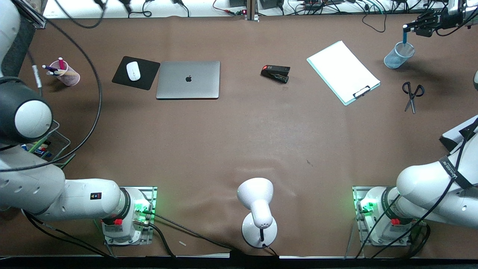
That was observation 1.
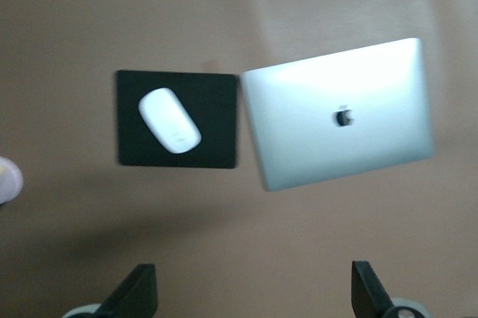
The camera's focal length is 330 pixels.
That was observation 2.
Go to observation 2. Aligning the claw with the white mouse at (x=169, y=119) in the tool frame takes 6.5in to the left and 2.8in up.
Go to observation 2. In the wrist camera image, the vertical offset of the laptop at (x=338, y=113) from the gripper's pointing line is 3.2in up.
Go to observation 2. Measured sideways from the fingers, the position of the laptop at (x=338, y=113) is 4.5in to the right.
